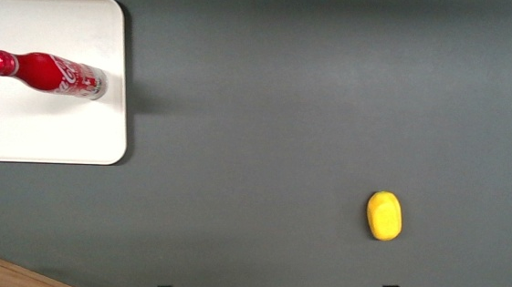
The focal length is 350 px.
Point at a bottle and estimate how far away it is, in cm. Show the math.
Pixel: (55, 75)
Endpoints: (49, 92), (55, 55)
Size in pixels = sqrt((55 - 49)**2 + (92 - 55)**2) = 37 px
True size ~ 4.9 cm
Depth = focal length * true size / size in pixels = 350 * 4.9 / 37 = 46.4 cm
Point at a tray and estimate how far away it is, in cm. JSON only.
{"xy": [55, 135], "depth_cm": 57.3}
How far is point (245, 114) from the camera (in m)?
0.571
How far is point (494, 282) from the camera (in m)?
0.604
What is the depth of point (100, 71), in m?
0.556
